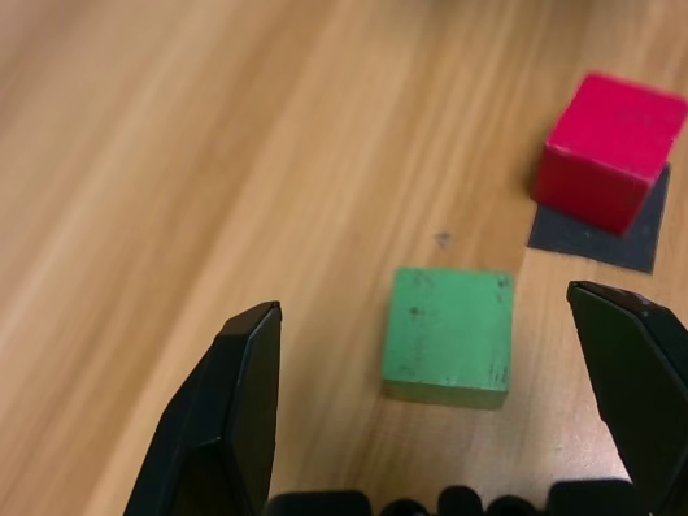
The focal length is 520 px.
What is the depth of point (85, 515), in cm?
20.7
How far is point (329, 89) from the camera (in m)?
0.279
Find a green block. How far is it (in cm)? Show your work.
Position in the image: (448, 332)
Endpoints: (444, 403), (451, 271)
Size in pixels = sqrt((451 - 444)**2 + (403 - 271)**2) = 132 px
Actual size ~ 4.7 cm
Depth = focal length * actual size / size in pixels = 520 * 4.7 / 132 = 18.5 cm
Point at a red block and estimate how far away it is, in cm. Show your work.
Position in the image: (610, 142)
Endpoints: (557, 125), (659, 172)
Size in pixels = sqrt((659 - 557)**2 + (172 - 125)**2) = 112 px
Actual size ~ 4.0 cm
Depth = focal length * actual size / size in pixels = 520 * 4.0 / 112 = 18.6 cm
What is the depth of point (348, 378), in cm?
21.0
